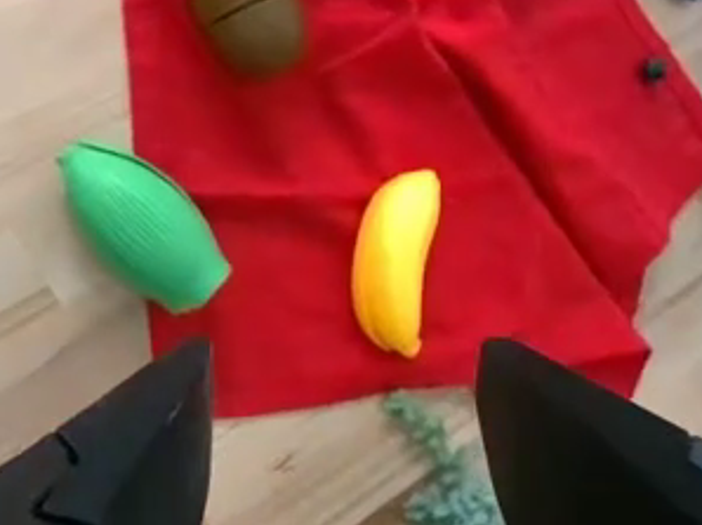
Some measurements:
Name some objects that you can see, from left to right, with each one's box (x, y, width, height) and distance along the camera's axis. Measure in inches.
- green toy corn: [59, 141, 172, 172]; 13.0 in
- yellow toy banana: [351, 170, 90, 188]; 15.0 in

